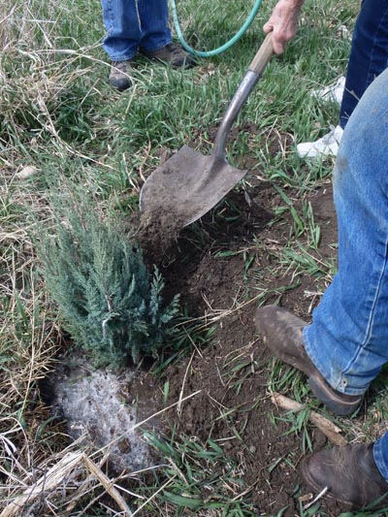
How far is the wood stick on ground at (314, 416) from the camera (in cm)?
177.1
